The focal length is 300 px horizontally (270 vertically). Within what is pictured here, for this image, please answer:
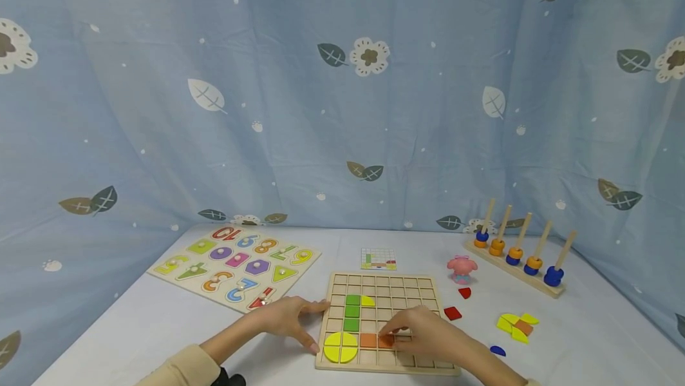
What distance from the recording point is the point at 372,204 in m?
0.77

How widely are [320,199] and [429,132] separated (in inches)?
12.73

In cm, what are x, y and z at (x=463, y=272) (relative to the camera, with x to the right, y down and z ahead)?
(25.5, 18.6, 61.8)

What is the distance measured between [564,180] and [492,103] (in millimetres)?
279

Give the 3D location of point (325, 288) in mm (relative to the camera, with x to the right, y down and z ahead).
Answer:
(-33, 211, 601)

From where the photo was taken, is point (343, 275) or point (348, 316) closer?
point (348, 316)

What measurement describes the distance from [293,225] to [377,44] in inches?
20.70

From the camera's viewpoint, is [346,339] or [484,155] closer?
[346,339]

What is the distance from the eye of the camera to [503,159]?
27.23 inches

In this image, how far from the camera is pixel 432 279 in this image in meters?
0.62

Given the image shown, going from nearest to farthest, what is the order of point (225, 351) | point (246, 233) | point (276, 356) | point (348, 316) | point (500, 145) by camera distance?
point (225, 351) < point (276, 356) < point (348, 316) < point (500, 145) < point (246, 233)

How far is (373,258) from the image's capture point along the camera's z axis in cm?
69.5

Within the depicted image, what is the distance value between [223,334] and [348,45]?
58.8 centimetres

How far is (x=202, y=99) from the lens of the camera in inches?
24.86

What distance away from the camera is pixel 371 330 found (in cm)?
50.7

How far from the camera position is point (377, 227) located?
2.637ft

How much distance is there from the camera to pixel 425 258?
0.69 meters

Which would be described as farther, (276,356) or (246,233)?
(246,233)

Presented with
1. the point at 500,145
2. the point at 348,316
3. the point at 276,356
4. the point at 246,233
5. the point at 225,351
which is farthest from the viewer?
the point at 246,233

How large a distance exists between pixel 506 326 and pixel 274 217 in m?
0.58

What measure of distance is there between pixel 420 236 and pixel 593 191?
0.40 meters

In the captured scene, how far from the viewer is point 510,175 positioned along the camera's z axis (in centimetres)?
74.0

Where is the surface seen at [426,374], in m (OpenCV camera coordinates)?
(0.125, 0.299, 0.442)
